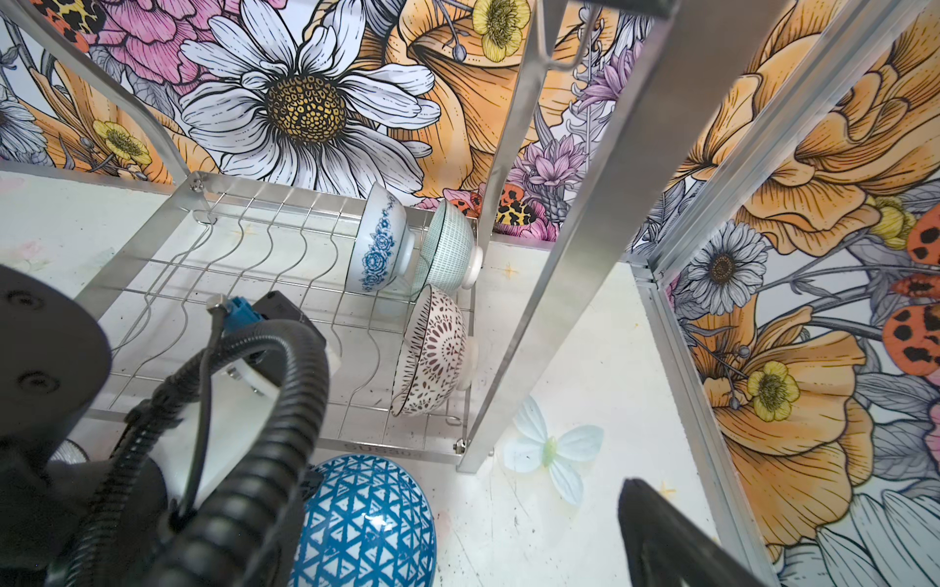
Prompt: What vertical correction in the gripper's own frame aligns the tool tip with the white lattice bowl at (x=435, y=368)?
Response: The TCP, moving up or down in the gripper's own frame to center on the white lattice bowl at (x=435, y=368), needs to go 0.063m down.

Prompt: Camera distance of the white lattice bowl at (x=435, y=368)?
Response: As far as I can tell, the white lattice bowl at (x=435, y=368) is 0.253m from the camera.

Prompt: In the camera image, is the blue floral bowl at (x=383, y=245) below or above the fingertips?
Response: In the camera image, the blue floral bowl at (x=383, y=245) is above the fingertips.

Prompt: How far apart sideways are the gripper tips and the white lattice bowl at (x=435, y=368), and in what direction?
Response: The left/right gap between the gripper fingers and the white lattice bowl at (x=435, y=368) measures 0.017m to the left.

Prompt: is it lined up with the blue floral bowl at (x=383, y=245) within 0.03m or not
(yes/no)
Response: no

